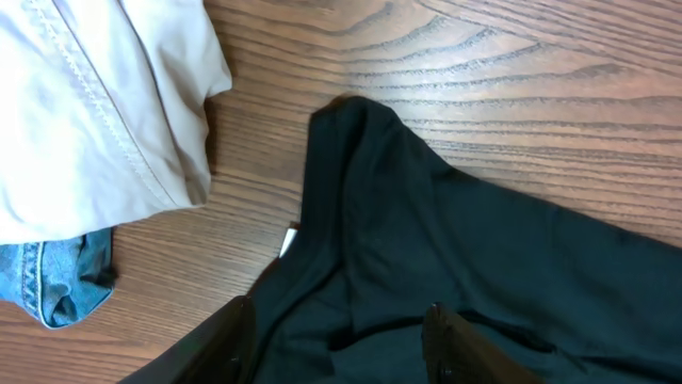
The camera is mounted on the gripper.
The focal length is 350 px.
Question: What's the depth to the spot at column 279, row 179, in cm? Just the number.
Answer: 23.4

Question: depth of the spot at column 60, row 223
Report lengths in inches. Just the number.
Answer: 7.3

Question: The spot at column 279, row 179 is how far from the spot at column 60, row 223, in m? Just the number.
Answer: 0.123

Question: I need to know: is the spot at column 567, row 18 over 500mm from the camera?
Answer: No.

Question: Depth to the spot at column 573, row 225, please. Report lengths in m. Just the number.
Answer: 0.238

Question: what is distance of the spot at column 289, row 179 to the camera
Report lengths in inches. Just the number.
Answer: 9.2

